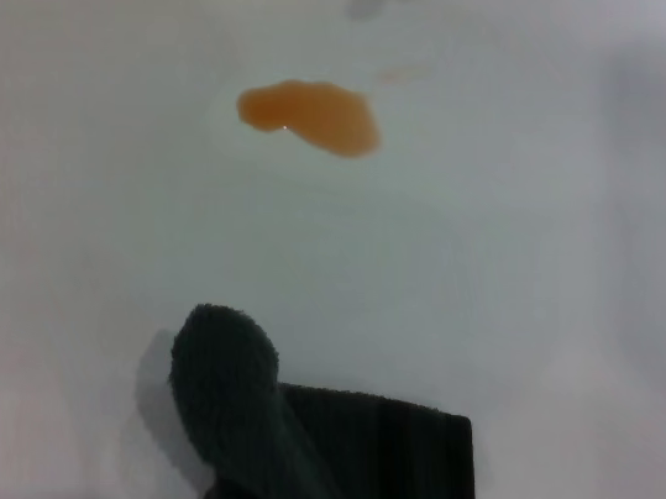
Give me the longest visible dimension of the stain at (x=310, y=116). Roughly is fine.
~5 centimetres
